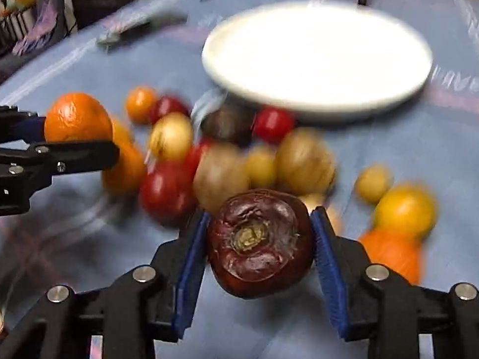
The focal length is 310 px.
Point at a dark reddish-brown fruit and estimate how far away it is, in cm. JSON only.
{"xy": [259, 239], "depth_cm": 9.8}
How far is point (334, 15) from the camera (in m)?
0.406
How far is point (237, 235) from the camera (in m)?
0.100
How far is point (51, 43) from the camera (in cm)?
162.5
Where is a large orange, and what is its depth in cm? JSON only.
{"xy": [77, 116], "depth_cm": 14.5}
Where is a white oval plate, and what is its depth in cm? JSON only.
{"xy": [306, 58], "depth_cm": 35.0}
